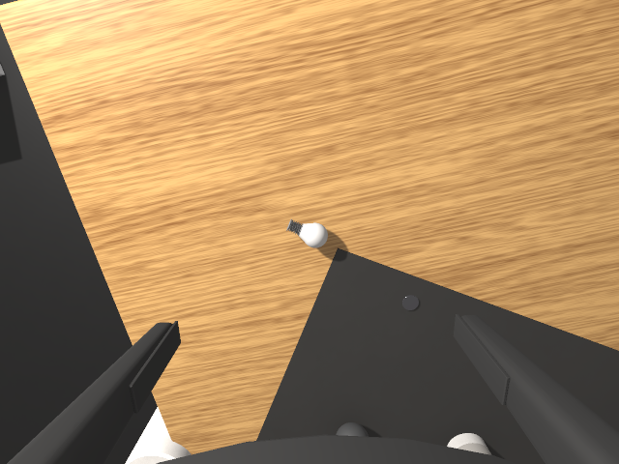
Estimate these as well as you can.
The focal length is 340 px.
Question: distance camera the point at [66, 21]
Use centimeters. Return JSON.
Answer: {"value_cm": 32.1}

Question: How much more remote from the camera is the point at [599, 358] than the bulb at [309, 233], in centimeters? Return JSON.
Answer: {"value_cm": 6.3}

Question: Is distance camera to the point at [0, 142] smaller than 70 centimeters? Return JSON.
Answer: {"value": false}

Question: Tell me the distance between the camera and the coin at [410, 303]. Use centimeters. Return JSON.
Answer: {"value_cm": 39.2}

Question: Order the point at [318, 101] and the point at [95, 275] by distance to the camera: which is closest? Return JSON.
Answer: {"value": "point at [318, 101]"}

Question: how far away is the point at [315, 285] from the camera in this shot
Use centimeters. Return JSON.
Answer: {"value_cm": 39.1}

